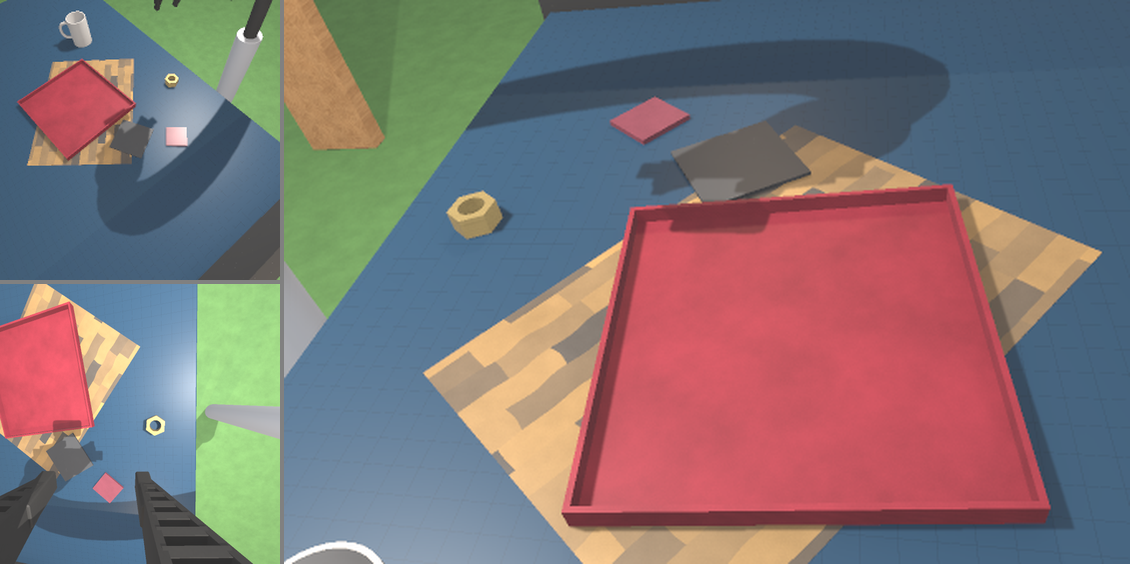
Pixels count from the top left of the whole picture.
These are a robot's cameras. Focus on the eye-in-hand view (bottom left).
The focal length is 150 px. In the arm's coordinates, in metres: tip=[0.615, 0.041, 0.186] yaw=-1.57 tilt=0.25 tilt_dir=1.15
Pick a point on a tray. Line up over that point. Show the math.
Tray: at (38, 373)
Where the gripper would land: (140, 421)
Gap right in the image ≈ -0.264 m
Gap up in the image ≈ 0.113 m
Image right, in the arm's axes = (cos(yaw), sin(yaw)) = (cos(-1.57), sin(-1.57)) = (0.001, -1.000)
Image up, in the arm's axes = (-sin(yaw), cos(yaw)) = (1.000, 0.001)
Move = gap right × image right + gap up × image up = -0.264 × (0.001, -1.000) + 0.113 × (1.000, 0.001) = (0.113, 0.264) m
New position = tip + move = (0.615, 0.041) + (0.113, 0.264) = (0.728, 0.305) m
Length of the move = √(0.113² + 0.264²) = 0.287 m
Lined up before the move (within 0.02 m)? 0.287 ≥ 0.02, so no
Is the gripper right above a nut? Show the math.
Nut: at (155, 431)
Where the gripper would land: (140, 421)
Gap right in the image ≈ 0.035 m
Gap up in the image ≈ -0.018 m
Image right, in the arm's axes = (cos(yaw), sin(yaw)) = (cos(-1.57), sin(-1.57)) = (0.001, -1.000)
Image up, in the arm's axes = (-sin(yaw), cos(yaw)) = (1.000, 0.001)
Move = gap right × image right + gap up × image up = 0.035 × (0.001, -1.000) + (-0.018) × (1.000, 0.001) = (-0.018, -0.035) m
New position = tip + move = (0.615, 0.041) + (-0.018, -0.035) = (0.597, 0.006) m
Length of the move = √((-0.018)² + (-0.035)²) = 0.039 m
Lined up (within 0.02 m)? 0.039 ≥ 0.02, so no
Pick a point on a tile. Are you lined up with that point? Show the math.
Tile: at (108, 487)
Where the gripper would land: (140, 421)
Gap right in the image ≈ -0.077 m
Gap up in the image ≈ -0.176 m
Image right, in the arm's axes = (cos(yaw), sin(yaw)) = (cos(-1.57), sin(-1.57)) = (0.001, -1.000)
Image up, in the arm's axes = (-sin(yaw), cos(yaw)) = (1.000, 0.001)
Move = gap right × image right + gap up × image up = -0.077 × (0.001, -1.000) + (-0.176) × (1.000, 0.001) = (-0.176, 0.077) m
New position = tip + move = (0.615, 0.041) + (-0.176, 0.077) = (0.439, 0.118) m
Length of the move = √((-0.176)² + 0.077²) = 0.192 m
Lined up (within 0.02 m)? 0.192 ≥ 0.02, so no
